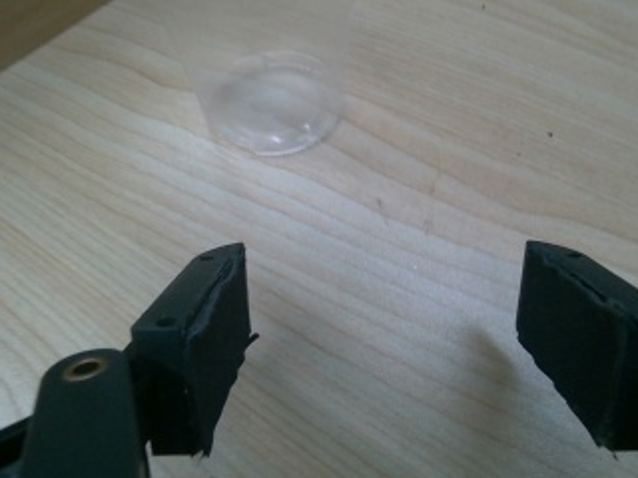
deeper of the spot at pixel (537, 381) and the spot at pixel (226, 216): The spot at pixel (226, 216)
range the spot at pixel (619, 64) to the spot at pixel (254, 325): 6.7 in
the spot at pixel (619, 64) depth beyond the spot at pixel (314, 403): 2.3 in
depth to the spot at pixel (254, 325): 4.6 in
the spot at pixel (232, 449) observed depth: 4.0 in
the spot at pixel (56, 92) depth (from camera): 6.5 in
